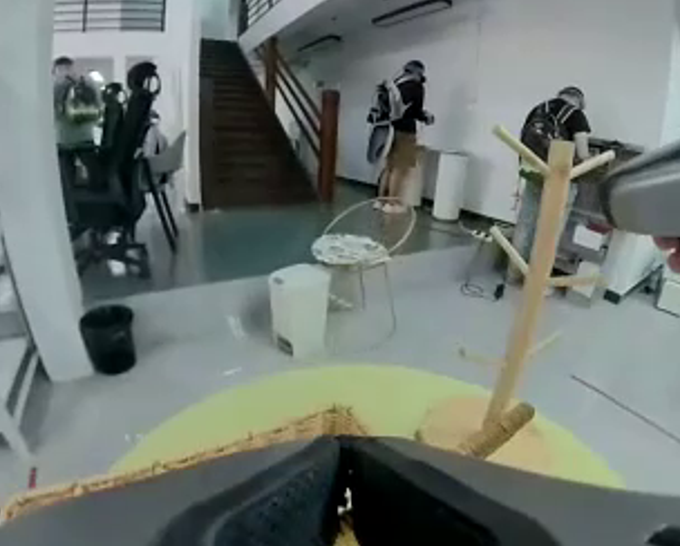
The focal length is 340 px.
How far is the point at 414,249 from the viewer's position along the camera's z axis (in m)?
2.47

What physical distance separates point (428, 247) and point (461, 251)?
0.32m

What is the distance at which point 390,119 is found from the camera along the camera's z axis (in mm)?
3076

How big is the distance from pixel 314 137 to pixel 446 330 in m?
3.25

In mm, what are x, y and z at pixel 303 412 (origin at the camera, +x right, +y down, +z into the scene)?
(-48, 182, 419)

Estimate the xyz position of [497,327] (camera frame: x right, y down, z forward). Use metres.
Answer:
(1.009, 0.353, 2.029)

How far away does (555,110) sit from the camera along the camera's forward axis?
6.594ft

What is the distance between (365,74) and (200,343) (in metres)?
4.44

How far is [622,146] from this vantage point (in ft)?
6.87

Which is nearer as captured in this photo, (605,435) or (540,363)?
(605,435)

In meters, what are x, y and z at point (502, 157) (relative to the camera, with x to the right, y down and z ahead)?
(1.659, -1.181, 3.156)

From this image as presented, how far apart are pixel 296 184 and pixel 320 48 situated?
2840mm

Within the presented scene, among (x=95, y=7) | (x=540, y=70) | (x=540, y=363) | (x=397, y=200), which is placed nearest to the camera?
(x=540, y=363)

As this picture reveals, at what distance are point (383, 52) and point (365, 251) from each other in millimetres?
3760

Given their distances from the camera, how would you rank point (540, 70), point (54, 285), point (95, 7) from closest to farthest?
point (54, 285), point (540, 70), point (95, 7)

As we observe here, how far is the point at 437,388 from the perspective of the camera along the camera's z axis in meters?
0.46

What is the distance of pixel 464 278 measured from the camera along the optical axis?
2758 millimetres

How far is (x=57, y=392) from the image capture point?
1.24m

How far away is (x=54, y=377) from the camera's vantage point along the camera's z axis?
4.156 ft

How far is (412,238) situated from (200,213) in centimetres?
195.8

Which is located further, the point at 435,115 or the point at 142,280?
the point at 435,115

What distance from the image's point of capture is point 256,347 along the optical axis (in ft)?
5.70
